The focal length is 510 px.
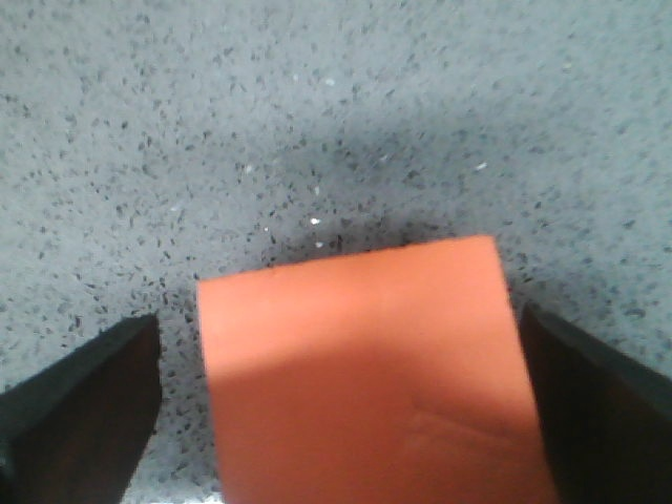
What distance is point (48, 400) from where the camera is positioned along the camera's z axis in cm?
7.2

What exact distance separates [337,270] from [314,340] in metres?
0.014

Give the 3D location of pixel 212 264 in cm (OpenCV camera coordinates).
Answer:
(-3.8, 1.1, 15.8)

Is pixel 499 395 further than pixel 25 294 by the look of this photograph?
No

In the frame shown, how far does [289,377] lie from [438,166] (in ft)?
0.326

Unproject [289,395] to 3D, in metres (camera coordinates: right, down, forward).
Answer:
(-0.009, 0.030, 0.093)

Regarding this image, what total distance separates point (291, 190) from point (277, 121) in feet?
0.080

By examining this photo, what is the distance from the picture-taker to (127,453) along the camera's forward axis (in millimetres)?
91

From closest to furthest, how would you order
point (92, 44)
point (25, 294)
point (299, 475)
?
1. point (299, 475)
2. point (25, 294)
3. point (92, 44)

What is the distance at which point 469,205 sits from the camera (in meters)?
0.167

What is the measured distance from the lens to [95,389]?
0.265 ft

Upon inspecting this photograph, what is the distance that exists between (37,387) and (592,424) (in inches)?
3.34

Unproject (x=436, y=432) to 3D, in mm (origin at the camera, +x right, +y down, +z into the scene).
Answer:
(18, 36, 91)

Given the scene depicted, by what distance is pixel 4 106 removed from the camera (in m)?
0.167

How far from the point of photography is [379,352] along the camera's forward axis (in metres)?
0.095

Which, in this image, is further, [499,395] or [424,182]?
[424,182]

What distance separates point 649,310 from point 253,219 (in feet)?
0.417

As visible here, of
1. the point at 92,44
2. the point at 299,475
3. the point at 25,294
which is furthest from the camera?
the point at 92,44

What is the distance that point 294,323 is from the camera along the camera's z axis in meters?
0.096

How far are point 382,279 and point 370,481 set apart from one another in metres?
0.035

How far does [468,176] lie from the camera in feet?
0.556

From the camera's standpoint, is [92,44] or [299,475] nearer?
[299,475]

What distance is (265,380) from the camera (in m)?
0.093
